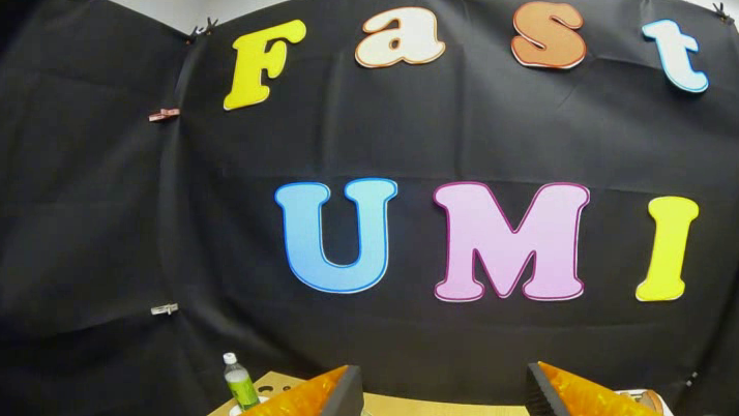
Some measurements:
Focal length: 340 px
distance between the point at (204, 43) and the green bottle near (240, 384) = 126.9 cm.
the point at (204, 213)-the point at (521, 412) closer to camera = The point at (521, 412).
measured distance the point at (527, 280) to the point at (272, 308) = 70.5 cm.
the green bottle near (240, 384) range from camera = 64.8 cm.
Euclidean distance the point at (685, 374) to the point at (521, 412) = 55.3 cm.
the point at (685, 374) vs the point at (204, 43) nearer = The point at (685, 374).
the point at (272, 308) behind the point at (527, 280) (depth) = 22.7 cm.
